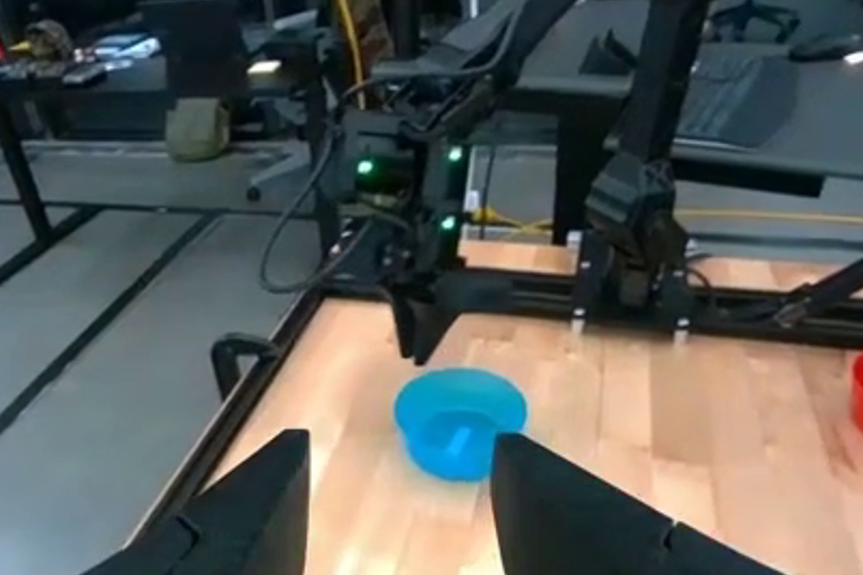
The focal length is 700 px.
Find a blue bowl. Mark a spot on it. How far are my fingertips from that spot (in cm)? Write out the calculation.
Where the fingertips would meet: at (399, 460), depth: about 11.0 cm
Blue bowl: at (460, 404), depth: about 64.7 cm
Ahead = object depth - fingertip depth = 64.7 - 11.0 = 53.7 cm
Right of the fingertips: about 10.7 cm
Down from the fingertips: about 4.2 cm
Total distance = sqrt(ahead^2 + right^2 + down^2) = sqrt(53.7^2 + 10.7^2 + 4.2^2) = 54.9 cm
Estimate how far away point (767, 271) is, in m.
0.80
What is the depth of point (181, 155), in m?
3.55
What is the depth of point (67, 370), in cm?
226.6
